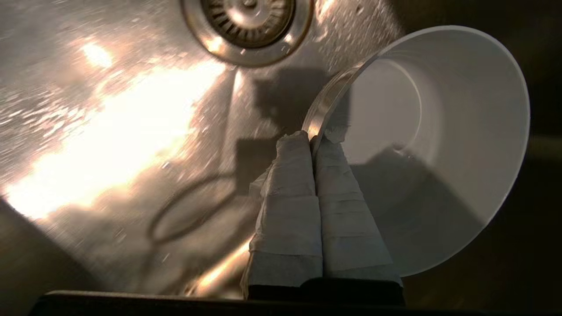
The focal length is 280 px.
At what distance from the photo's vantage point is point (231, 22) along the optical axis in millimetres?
253

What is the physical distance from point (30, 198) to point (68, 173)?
39 millimetres

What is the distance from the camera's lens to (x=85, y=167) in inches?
9.91

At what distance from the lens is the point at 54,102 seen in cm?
24.2

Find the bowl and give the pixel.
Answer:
[439, 131]

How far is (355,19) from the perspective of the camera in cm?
27.5

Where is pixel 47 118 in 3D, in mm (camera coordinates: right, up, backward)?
(-204, 36, -243)

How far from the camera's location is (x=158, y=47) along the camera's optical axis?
24.8cm

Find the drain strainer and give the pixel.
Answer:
(248, 22)

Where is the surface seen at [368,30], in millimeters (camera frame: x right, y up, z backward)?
(85, 128, -278)

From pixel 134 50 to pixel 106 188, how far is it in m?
0.128

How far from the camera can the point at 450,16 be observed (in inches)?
10.92

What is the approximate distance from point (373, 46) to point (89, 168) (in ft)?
0.959

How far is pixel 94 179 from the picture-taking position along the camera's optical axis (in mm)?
256

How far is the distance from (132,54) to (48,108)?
8.5 centimetres

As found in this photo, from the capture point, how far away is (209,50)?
257 millimetres
